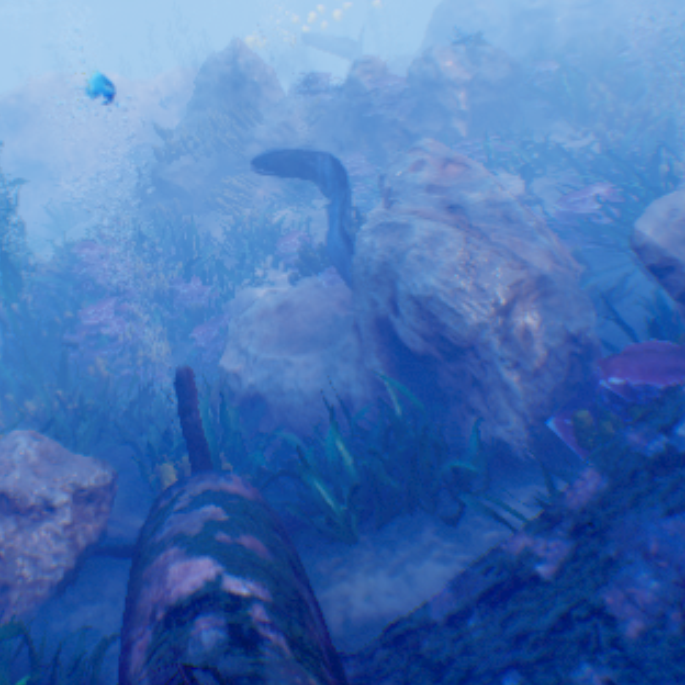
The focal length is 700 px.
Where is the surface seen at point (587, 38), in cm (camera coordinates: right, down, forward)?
(756, -962, 2253)

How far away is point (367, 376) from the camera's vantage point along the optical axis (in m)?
8.87

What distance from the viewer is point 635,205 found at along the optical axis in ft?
40.1

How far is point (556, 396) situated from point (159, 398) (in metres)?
5.37

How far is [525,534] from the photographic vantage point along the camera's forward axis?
5605mm

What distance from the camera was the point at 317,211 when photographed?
1641cm

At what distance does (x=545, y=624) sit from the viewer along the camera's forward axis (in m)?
4.98

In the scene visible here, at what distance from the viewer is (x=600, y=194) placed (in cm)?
1300

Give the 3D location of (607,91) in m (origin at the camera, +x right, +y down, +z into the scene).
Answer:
(5.80, -5.72, 16.39)

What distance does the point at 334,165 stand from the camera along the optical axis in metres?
11.1

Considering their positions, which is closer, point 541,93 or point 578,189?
point 578,189

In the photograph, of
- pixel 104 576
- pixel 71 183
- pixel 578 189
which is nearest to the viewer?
pixel 104 576

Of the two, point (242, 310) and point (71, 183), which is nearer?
point (242, 310)

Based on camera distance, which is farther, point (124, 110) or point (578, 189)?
point (124, 110)

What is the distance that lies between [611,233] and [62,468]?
29.3 ft

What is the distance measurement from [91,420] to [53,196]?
16293 millimetres

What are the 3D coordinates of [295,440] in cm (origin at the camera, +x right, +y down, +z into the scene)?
(-62, 108, 863)

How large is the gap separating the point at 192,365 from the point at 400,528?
6.71 meters

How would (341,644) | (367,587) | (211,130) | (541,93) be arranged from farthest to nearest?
1. (211,130)
2. (541,93)
3. (367,587)
4. (341,644)

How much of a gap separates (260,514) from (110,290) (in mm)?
8170

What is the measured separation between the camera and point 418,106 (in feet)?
55.2

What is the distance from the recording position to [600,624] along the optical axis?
4808 millimetres

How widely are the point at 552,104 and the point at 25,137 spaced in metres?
18.0
